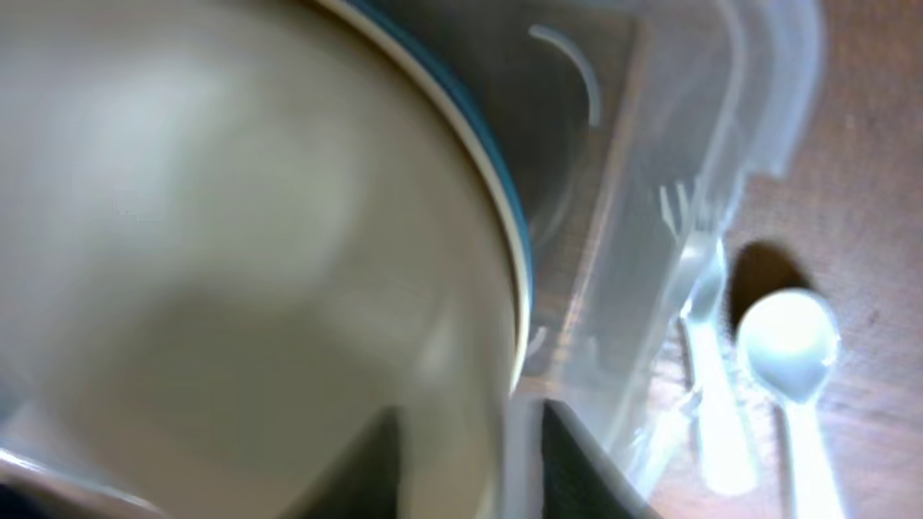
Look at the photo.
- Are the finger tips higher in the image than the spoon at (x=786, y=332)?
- No.
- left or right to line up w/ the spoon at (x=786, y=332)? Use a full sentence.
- Relative to the end effector, the spoon at (x=786, y=332) falls on the right.
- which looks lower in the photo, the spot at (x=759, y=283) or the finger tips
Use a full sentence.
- In the photo, the finger tips appear lower than the spot at (x=759, y=283).
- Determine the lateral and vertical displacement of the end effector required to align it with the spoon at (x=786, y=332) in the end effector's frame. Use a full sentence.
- In the end effector's frame, pointing the fingers straight at the spoon at (x=786, y=332) calls for a shift of 0.128m to the right and 0.030m down.
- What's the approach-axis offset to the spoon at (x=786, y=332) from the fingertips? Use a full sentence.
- Measured along the approach axis, the fingertips are short of the spoon at (x=786, y=332) by 0.081m.
